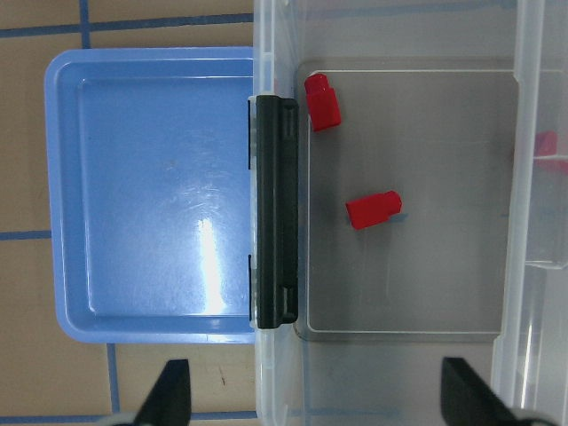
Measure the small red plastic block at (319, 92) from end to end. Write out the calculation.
Actual span: about 6.0 cm
Edge pixels: (315, 74), (328, 127)
Apparent span = sqrt((328 - 315)^2 + (127 - 74)^2) = 55 px
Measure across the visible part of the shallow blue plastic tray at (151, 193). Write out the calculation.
Actual span: about 33.3 cm
Edge pixels: (148, 49), (150, 342)
Apparent span = sqrt((150 - 148)^2 + (342 - 49)^2) = 293 px
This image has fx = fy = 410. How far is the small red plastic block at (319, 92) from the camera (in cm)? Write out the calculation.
Distance from the camera = focal length * actual span / apparent span = 410 * 6.0 / 55 = 44.7 cm
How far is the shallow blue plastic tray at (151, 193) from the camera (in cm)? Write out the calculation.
Distance from the camera = focal length * actual span / apparent span = 410 * 33.3 / 293 = 46.6 cm
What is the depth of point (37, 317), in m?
0.505
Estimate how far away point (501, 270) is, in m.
0.480
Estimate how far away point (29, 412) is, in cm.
51.6
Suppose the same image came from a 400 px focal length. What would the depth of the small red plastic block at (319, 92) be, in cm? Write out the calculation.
Distance from the camera = focal length * actual span / apparent span = 400 * 6.0 / 55 = 43.6 cm
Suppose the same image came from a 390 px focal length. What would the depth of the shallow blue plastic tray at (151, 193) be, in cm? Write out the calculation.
Distance from the camera = focal length * actual span / apparent span = 390 * 33.3 / 293 = 44.3 cm
